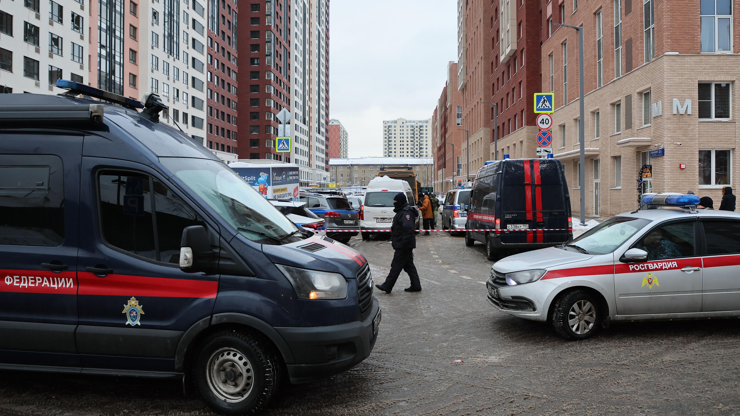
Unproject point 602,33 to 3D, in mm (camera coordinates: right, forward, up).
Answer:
(12986, 29000, 9756)

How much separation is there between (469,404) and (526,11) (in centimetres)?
4620

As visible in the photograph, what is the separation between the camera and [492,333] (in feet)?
21.1

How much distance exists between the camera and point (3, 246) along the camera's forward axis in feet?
13.3

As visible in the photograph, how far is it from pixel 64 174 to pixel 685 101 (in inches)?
958

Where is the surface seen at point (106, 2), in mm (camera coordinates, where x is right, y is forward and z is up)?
(-24274, 47844, 18920)

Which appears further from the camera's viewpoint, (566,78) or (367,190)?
(566,78)

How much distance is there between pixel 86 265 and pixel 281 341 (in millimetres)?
1601

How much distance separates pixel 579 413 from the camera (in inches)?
159

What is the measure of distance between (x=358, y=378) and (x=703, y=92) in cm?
2387

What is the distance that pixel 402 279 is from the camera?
1096 centimetres

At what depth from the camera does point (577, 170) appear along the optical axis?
34.3 m

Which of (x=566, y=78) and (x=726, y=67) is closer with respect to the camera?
(x=726, y=67)

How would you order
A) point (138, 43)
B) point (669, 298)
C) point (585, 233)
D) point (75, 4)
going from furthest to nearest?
point (138, 43) > point (75, 4) > point (585, 233) > point (669, 298)

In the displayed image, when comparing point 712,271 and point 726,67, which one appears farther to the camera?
point 726,67

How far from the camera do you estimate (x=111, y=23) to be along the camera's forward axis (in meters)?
48.8

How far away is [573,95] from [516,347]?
32267 millimetres

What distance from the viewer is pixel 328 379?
16.1 feet

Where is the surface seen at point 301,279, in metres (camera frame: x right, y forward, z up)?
(-0.52, 3.95, -0.54)

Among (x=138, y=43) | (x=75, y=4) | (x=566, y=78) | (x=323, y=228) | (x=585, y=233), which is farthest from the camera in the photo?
(x=138, y=43)

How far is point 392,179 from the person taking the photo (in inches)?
1009

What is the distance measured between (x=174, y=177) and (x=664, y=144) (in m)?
23.4

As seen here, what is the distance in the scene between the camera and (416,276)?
9.30 m
